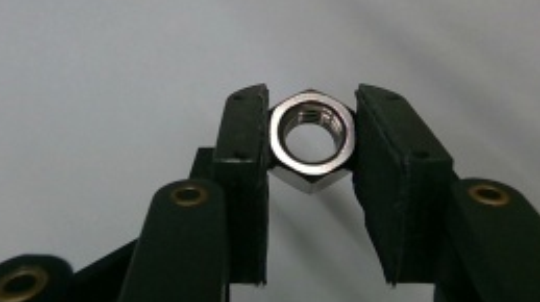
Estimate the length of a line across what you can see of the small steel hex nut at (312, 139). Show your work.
Actual size ≈ 2.1 cm
Edge pixels: (312, 90), (312, 192)
Size in pixels = 192 − 90 = 102 px
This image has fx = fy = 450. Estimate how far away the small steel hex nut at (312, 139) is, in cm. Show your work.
Distance from the camera = focal length × actual size ÷ size in pixels = 450 × 2.1 ÷ 102 = 9.3 cm
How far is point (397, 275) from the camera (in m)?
0.08
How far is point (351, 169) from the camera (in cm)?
9.4
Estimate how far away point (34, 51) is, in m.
0.16
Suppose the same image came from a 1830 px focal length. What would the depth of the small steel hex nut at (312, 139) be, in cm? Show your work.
Distance from the camera = focal length × actual size ÷ size in pixels = 1830 × 2.1 ÷ 102 = 37.7 cm
